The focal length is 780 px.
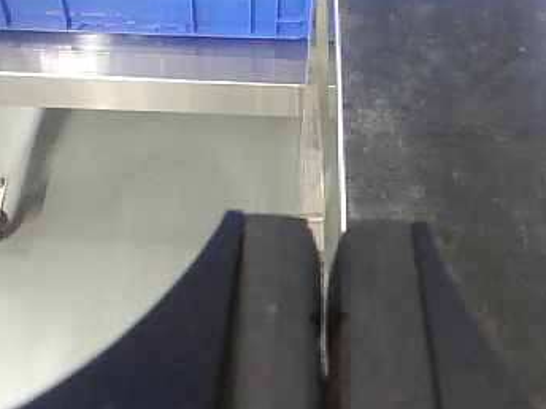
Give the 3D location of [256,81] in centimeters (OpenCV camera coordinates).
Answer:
(-1.9, -13.2, 83.6)

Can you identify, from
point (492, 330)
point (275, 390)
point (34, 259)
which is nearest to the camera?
point (275, 390)

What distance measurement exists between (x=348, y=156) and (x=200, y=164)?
979 millimetres

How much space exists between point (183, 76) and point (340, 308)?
0.77 meters

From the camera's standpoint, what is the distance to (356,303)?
0.10 meters

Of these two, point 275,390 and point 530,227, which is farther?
point 530,227

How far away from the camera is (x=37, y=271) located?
1184 millimetres

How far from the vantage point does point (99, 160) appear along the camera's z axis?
128.3 centimetres

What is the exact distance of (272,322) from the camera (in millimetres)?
93

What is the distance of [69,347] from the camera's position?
44.22 inches

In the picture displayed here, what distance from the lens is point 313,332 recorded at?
95 mm

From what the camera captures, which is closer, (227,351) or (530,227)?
(227,351)

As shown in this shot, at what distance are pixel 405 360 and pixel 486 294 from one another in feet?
0.68

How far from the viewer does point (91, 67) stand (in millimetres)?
849

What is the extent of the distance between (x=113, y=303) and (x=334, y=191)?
0.88 meters

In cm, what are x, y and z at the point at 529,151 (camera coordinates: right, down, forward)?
(10.4, -2.1, 31.5)

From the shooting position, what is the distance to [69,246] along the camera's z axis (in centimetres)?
120.4

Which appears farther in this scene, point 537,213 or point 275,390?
point 537,213

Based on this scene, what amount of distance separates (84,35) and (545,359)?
2.348ft

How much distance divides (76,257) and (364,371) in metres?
1.15

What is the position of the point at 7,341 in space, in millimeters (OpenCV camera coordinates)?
(-360, 182, 1128)

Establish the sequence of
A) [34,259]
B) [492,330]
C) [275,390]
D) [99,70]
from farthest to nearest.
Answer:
1. [34,259]
2. [99,70]
3. [492,330]
4. [275,390]

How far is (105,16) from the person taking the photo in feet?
2.82
